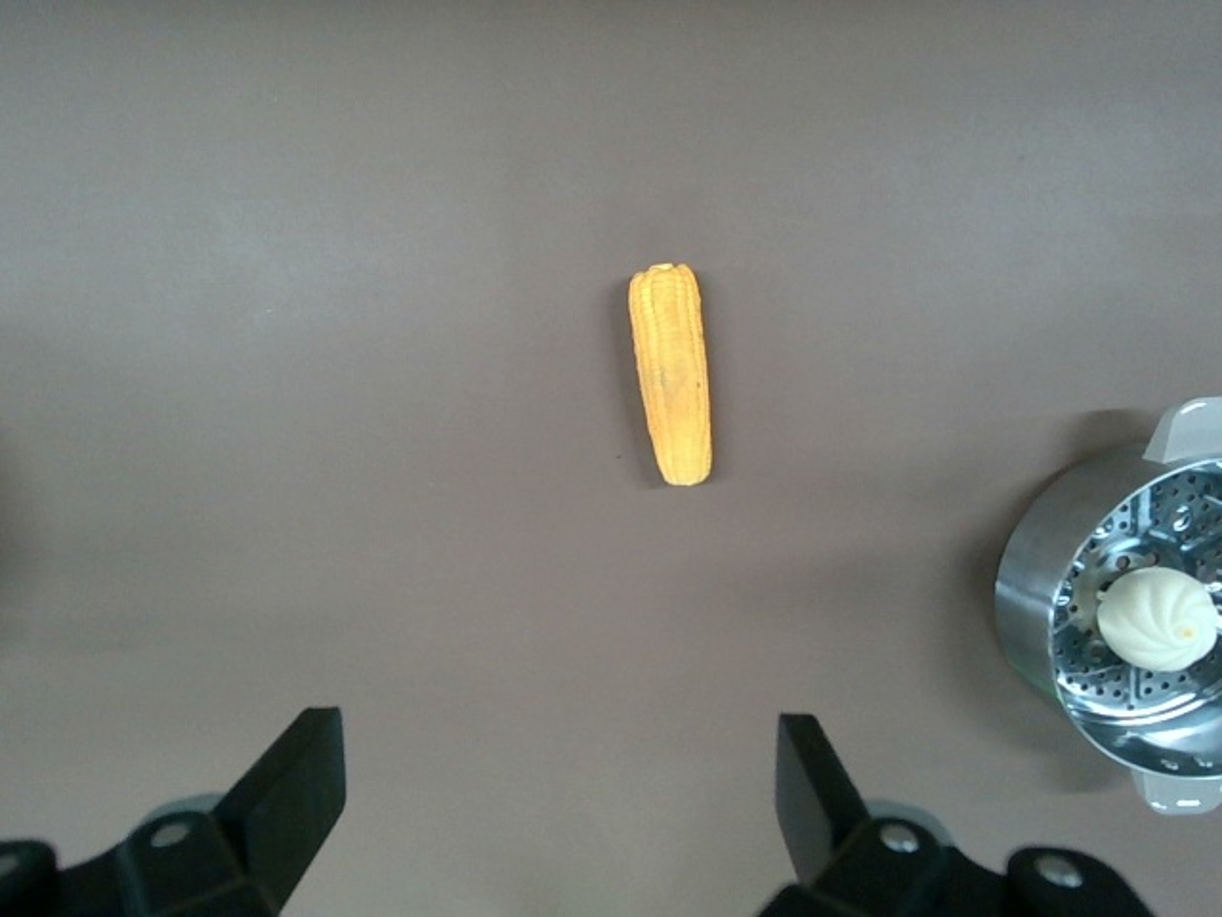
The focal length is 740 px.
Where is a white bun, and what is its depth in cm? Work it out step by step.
Position in the image: (1156, 616)
Edges: (1157, 566), (1157, 671)
Span in the image = 671 − 566 = 105 px
Physical span ≈ 7.9 cm
Distance = focal length × physical span ÷ span in the image = 740 × 7.9 ÷ 105 = 55.7 cm
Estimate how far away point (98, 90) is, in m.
0.516
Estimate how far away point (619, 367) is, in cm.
55.3
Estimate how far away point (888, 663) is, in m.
0.596
